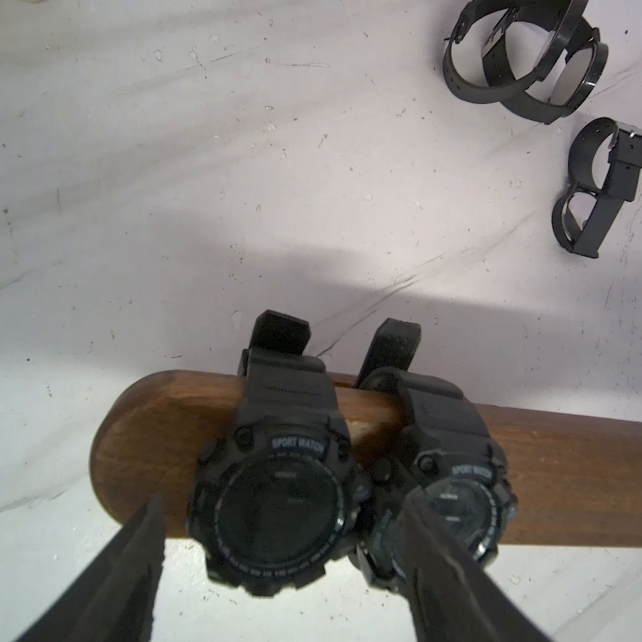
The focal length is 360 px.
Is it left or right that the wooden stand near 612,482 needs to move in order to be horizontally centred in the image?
left
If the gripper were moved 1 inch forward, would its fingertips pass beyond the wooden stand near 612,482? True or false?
false
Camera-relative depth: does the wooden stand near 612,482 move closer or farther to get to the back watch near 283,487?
closer
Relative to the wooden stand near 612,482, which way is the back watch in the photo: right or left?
left
